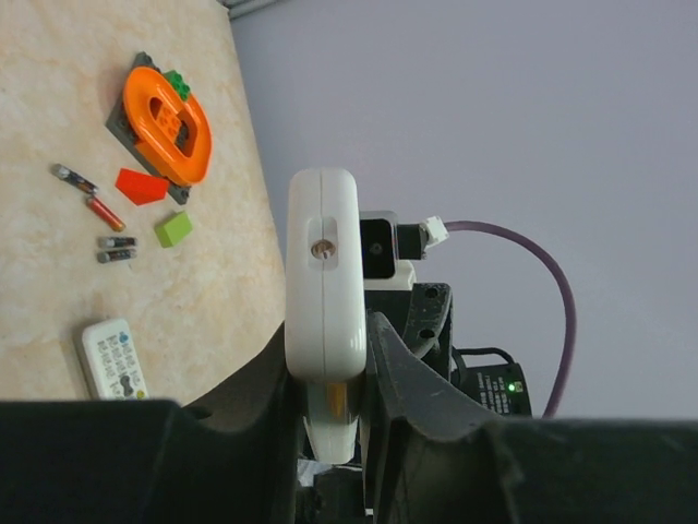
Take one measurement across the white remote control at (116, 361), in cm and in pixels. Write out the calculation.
Physical size ≈ 4.5 cm
Edge pixels: (88, 370), (137, 356)
Size in pixels = √((137 - 88)² + (370 - 356)²) = 51 px
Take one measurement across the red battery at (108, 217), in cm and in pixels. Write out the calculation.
Physical size ≈ 4.2 cm
Edge pixels: (88, 198), (122, 230)
Size in pixels = √((122 - 88)² + (230 - 198)²) = 47 px
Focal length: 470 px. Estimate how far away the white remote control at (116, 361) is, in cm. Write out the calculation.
Distance = focal length × physical size / size in pixels = 470 × 4.5 / 51 = 41.5 cm
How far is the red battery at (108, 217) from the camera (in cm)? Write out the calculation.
Distance = focal length × physical size / size in pixels = 470 × 4.2 / 47 = 42.0 cm
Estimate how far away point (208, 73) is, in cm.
70.0
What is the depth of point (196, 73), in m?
0.662
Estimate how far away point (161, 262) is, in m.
0.515
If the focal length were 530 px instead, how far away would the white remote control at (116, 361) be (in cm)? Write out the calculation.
Distance = focal length × physical size / size in pixels = 530 × 4.5 / 51 = 46.8 cm
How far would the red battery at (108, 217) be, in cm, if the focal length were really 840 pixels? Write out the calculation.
Distance = focal length × physical size / size in pixels = 840 × 4.2 / 47 = 75.1 cm
